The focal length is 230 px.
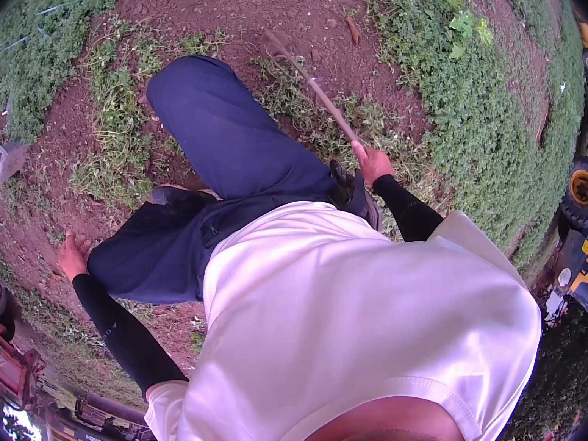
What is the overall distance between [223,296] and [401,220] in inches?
14.55

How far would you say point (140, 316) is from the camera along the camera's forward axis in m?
1.01

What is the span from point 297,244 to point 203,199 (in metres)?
0.48

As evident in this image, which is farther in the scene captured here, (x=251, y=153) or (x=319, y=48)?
(x=319, y=48)

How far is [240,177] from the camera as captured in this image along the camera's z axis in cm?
36.6

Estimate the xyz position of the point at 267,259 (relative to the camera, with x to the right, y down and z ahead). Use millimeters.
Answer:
(-33, 49, 290)

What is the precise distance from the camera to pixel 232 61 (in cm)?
57.5

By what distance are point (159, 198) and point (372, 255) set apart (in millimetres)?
746

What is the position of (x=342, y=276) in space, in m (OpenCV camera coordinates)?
(0.048, 0.055, 0.220)

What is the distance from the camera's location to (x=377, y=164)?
1.703 ft

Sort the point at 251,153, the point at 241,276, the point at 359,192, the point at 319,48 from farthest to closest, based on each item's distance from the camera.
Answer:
the point at 319,48
the point at 359,192
the point at 251,153
the point at 241,276

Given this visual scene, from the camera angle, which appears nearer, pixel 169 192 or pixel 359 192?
pixel 359 192

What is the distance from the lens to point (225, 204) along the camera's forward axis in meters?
0.41

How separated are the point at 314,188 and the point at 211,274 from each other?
23.1 centimetres

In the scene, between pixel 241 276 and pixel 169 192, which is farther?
pixel 169 192

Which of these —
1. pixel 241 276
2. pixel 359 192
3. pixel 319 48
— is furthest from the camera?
pixel 319 48

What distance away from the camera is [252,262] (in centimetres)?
29.4

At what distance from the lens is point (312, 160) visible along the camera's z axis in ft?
1.37

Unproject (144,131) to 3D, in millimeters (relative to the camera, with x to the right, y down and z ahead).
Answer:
(-484, -291, 601)

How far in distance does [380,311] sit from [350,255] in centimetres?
8.0

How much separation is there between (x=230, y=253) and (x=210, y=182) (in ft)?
0.47

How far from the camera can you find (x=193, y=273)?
0.44 meters

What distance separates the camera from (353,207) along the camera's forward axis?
372mm
